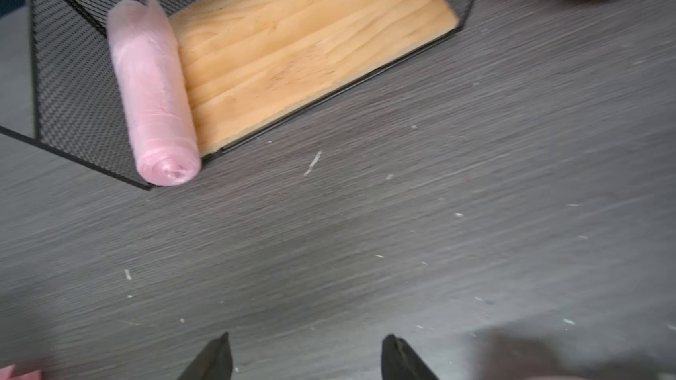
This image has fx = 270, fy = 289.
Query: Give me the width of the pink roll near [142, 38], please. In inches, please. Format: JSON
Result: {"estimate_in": 1.8}
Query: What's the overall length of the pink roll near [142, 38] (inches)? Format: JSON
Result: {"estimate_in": 5.7}
